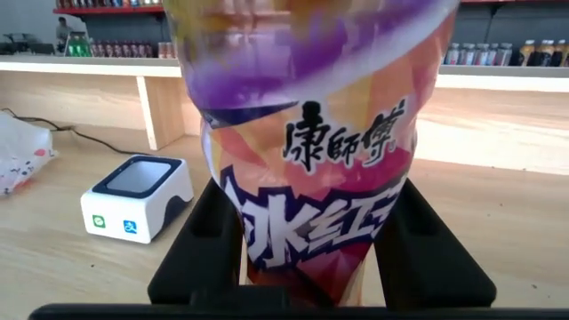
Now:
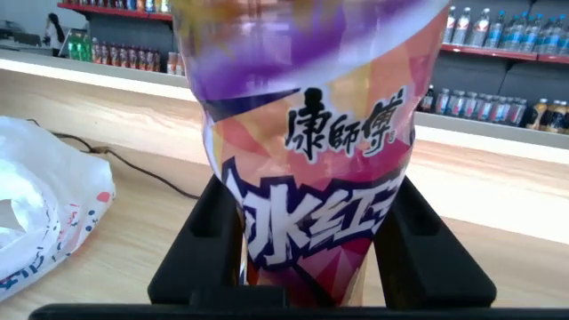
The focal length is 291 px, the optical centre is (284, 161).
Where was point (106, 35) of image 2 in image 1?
[101, 34]
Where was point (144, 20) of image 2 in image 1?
[132, 15]
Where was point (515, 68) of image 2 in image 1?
[500, 11]
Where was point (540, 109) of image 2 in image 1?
[527, 52]
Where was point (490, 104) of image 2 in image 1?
[473, 53]
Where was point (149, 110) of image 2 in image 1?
[97, 90]
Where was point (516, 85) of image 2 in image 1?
[503, 30]
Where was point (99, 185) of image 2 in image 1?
[37, 144]
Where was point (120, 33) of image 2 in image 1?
[114, 31]
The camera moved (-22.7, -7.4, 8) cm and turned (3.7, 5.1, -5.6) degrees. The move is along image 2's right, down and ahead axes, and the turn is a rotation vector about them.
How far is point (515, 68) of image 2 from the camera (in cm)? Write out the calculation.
Match in image 1: (500, 11)
Lens distortion: small
Corrected for the turn = (500, 11) rotated by (-3.7, -5.1, 5.6) degrees = (468, 60)
Disparity in x = 468 - 515 = -47 px
Pixels from centre = 468 - 284 = 184 px
Depth = (focal length · move right - pixels from centre · move ahead) / disparity = (291 · (-22.7) - 184 · 8) / (-47) = (-6605.7 - 1472) / (-47) = -8077.7 / (-47) = 171.9 cm
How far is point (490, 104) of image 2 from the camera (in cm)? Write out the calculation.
Match in image 1: (473, 53)
Lens distortion: small
Corrected for the turn = (473, 53) rotated by (-3.7, -5.1, 5.6) degrees = (443, 95)
Disparity in x = 443 - 490 = -47 px
Pixels from centre = 443 - 284 = 159 px
Depth = (focal length · move right - pixels from centre · move ahead) / disparity = (291 · (-22.7) - 159 · 8) / (-47) = (-6605.7 - 1272) / (-47) = -7877.7 / (-47) = 167.6 cm
